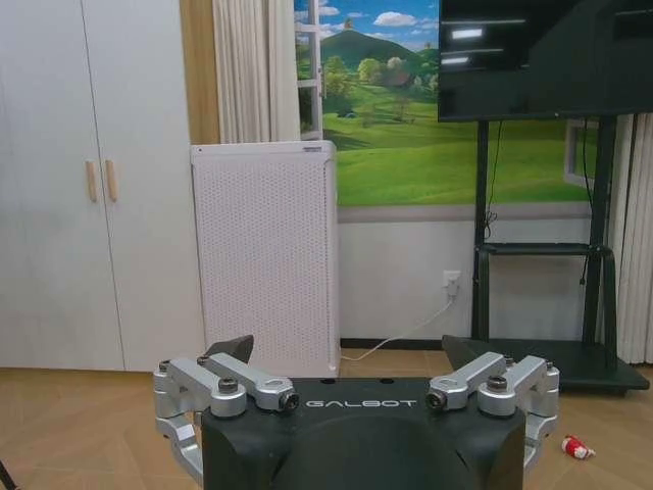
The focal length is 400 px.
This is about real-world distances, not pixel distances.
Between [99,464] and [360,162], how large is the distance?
164.3 centimetres

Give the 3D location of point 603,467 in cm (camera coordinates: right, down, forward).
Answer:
(88.2, 69.7, 128.1)

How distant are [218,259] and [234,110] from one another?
751 mm

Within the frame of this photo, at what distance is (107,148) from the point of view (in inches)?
64.35

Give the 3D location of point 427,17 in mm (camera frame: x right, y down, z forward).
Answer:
(458, -1092, 1869)

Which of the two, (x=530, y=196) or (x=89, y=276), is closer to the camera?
(x=89, y=276)

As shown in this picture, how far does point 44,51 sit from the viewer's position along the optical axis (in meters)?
1.59

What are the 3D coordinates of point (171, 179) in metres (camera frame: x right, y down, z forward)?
(-0.641, -0.291, 1.629)

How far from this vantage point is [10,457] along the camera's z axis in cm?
137.5

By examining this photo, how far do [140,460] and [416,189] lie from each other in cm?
163.3

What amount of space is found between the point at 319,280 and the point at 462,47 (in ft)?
3.72

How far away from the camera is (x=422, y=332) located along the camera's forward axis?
2155mm

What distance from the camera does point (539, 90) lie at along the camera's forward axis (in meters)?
1.65

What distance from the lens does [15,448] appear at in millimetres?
1427

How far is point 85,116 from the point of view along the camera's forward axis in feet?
5.32

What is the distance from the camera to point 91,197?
5.517 feet

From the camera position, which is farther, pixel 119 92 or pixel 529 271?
pixel 529 271

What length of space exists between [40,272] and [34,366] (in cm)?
48.1

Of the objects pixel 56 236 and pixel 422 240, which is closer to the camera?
pixel 56 236

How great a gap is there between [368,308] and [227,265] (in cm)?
86.1

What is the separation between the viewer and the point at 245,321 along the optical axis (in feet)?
5.48
